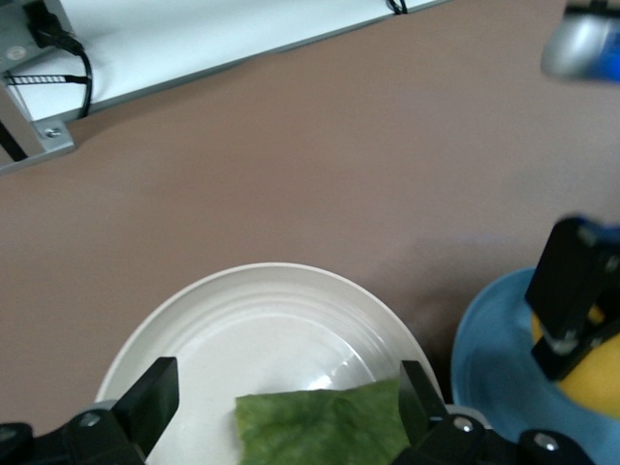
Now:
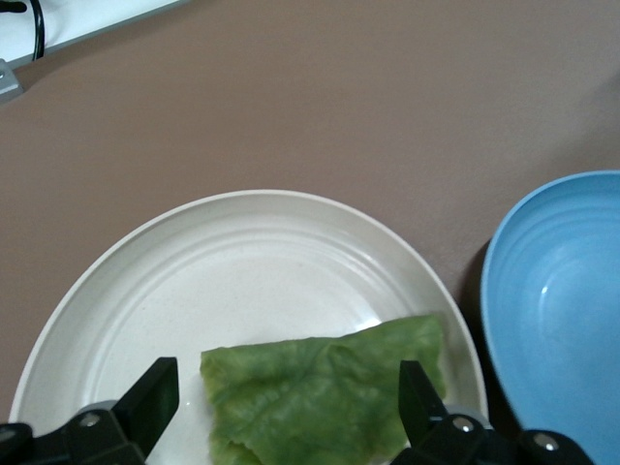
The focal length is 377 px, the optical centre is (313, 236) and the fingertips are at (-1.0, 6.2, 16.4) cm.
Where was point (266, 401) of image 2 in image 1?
[284, 440]
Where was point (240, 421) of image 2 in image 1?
[264, 455]
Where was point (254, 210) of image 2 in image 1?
[275, 278]
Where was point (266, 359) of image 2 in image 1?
[285, 406]
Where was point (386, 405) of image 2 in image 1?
[374, 447]
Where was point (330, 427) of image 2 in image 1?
[334, 463]
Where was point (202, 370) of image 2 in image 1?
[236, 413]
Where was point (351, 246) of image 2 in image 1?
[352, 313]
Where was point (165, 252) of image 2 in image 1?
[201, 308]
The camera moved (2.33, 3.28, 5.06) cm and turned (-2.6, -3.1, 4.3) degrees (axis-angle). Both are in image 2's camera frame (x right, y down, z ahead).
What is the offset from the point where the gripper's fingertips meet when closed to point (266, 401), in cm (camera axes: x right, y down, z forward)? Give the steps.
Match in image 1: (284, 440)
Lens distortion: small
With the camera's turn undone = (284, 440) rotated by (2.6, 3.1, -4.3) degrees = (319, 419)
Disparity in x = 319 − 266 = 53 px
Pixels from centre = 319 − 313 = 6 px
Depth = (focal length × move right − pixels from centre × move ahead) ÷ disparity = (377 × 2.33 − 6 × 5.06) ÷ 53 = (878.41 − 30.36) ÷ 53 = 848.05 ÷ 53 = 16.0 cm
Right of the camera = (x − centre x) × depth ÷ focal length = (266 − 313) × 16.0 ÷ 377 = -2.0 cm
Down from the camera = (y − centre y) × depth ÷ focal length = (401 − 236) × 16.0 ÷ 377 = 7.0 cm
Offset = (right, down, depth) − fingertips = (-2.0, 7.0, 16.0) − (-1.0, 6.2, 16.4) = (-1.0, 0.8, -0.4) cm
Between the fingers? yes
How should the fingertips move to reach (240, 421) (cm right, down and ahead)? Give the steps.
Match in image 1: (264, 455)
Lens distortion: small
With the camera's turn undone = (264, 455) rotated by (2.6, 3.1, -4.3) degrees = (301, 434)
Disparity in x = 301 − 240 = 61 px
Pixels from centre = 301 − 313 = -12 px
Depth = (focal length × move right − pixels from centre × move ahead) ÷ disparity = (377 × 2.33 − (-12) × 5.06) ÷ 61 = (878.41 − (-60.72)) ÷ 61 = 939.13 ÷ 61 = 15.4 cm
Right of the camera = (x − centre x) × depth ÷ focal length = (240 − 313) × 15.4 ÷ 377 = -3.0 cm
Down from the camera = (y − centre y) × depth ÷ focal length = (421 − 236) × 15.4 ÷ 377 = 7.6 cm
Offset = (right, down, depth) − fingertips = (-3.0, 7.6, 15.4) − (-1.0, 6.2, 16.4) = (-2.0, 1.4, -1.0) cm
Between the fingers? maybe
